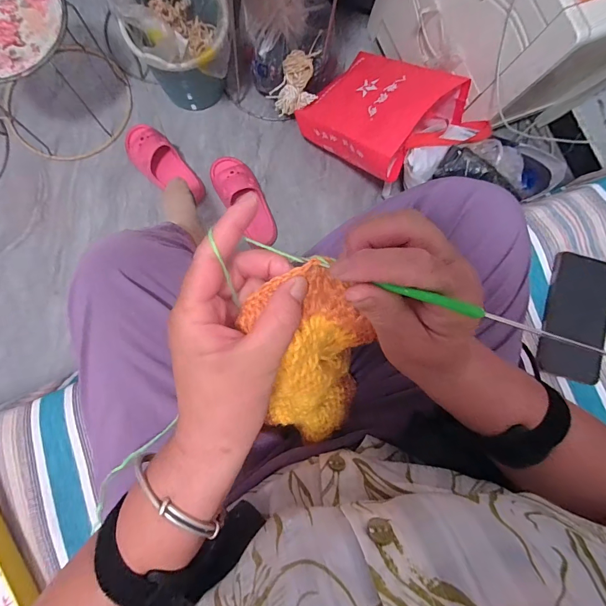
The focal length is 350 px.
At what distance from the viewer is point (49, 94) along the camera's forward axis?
1.02 metres

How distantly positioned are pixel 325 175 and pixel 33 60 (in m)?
0.76

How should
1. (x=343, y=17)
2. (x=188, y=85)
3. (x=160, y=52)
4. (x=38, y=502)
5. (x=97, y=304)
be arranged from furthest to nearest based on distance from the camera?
(x=343, y=17) > (x=188, y=85) > (x=160, y=52) > (x=38, y=502) > (x=97, y=304)

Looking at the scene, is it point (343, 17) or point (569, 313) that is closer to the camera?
point (569, 313)

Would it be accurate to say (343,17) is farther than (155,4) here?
Yes

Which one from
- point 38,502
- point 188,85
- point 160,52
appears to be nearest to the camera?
point 38,502

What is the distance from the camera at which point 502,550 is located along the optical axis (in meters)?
0.18

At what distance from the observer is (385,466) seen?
0.29m

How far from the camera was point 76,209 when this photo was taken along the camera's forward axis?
0.94 metres

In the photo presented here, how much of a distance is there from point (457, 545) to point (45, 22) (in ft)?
3.67

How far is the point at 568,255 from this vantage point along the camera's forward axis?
0.49 meters

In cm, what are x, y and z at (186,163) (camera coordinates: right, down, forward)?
(-34.9, -41.8, 97.6)

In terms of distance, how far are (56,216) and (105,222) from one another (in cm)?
14.5

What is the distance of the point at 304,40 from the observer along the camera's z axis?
0.95m

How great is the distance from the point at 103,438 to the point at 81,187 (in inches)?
35.93

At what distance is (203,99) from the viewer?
1024 millimetres

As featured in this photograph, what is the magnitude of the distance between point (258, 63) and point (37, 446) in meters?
1.00

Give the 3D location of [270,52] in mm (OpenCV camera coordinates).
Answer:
(-96, -699, 906)

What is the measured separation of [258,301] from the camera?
0.663ft

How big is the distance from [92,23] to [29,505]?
1338mm

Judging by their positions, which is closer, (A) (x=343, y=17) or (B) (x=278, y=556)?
(B) (x=278, y=556)

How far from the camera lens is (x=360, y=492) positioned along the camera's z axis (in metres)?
0.26

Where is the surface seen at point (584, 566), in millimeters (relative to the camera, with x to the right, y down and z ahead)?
(121, 113, 171)
